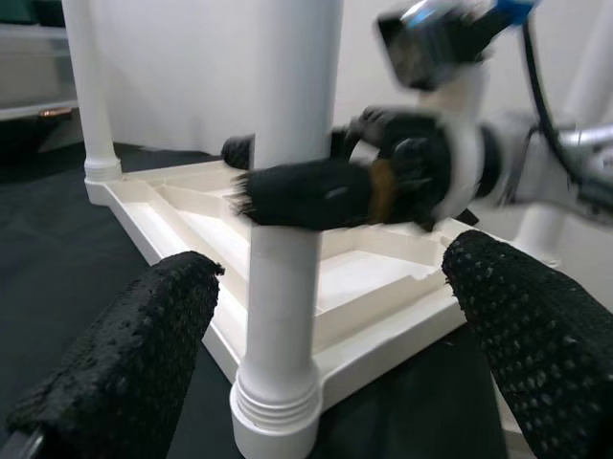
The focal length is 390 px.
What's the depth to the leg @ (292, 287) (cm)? I'd estimate 17.9 centimetres.
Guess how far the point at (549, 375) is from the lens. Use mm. 65 millimetres, roughly.
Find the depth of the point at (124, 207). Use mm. Estimated at 436 millimetres.
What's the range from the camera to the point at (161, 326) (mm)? Maybe 68 millimetres.
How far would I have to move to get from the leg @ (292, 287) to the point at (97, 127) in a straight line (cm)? I get 43.2 centimetres.
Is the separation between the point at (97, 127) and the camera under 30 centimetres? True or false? false
